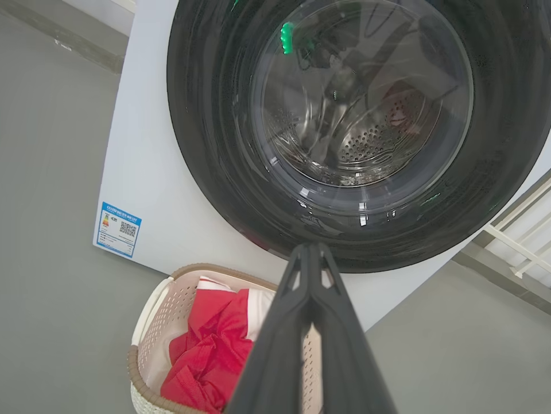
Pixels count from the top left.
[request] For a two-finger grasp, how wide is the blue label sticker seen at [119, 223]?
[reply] ~6.4 cm.
